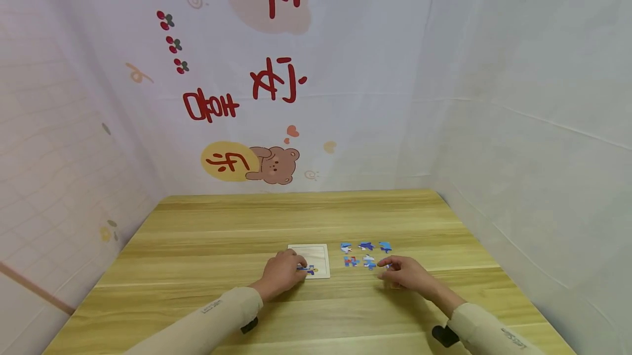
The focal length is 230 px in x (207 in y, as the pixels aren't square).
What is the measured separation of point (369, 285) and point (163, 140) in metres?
0.699

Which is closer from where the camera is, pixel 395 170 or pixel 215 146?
pixel 215 146

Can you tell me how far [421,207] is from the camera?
802 millimetres

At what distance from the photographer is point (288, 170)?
78.8 cm

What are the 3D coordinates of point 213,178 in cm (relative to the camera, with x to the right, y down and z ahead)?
(-35.0, 0.8, 77.2)

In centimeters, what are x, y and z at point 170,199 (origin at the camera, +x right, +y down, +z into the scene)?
(-50.6, 8.7, 79.0)

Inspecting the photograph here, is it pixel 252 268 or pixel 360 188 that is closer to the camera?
pixel 252 268

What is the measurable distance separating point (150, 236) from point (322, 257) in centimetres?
50.5

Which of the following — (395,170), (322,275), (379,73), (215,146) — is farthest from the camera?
(395,170)

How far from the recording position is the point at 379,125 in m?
0.720

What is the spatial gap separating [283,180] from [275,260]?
1.139 feet

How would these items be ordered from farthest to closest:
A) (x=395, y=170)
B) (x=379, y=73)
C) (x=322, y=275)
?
1. (x=395, y=170)
2. (x=379, y=73)
3. (x=322, y=275)

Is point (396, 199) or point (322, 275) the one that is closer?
point (322, 275)

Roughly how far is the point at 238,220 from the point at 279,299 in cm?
30.5

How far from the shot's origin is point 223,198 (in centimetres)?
81.2

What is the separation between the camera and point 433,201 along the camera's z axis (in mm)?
815

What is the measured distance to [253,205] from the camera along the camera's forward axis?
0.786 m

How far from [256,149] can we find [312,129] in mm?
185

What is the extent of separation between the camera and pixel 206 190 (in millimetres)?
794

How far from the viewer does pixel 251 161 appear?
746mm

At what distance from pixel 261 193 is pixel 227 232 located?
0.670 ft

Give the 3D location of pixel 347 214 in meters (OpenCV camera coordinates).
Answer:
(0.097, 0.138, 0.757)

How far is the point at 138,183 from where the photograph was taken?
68.1 centimetres
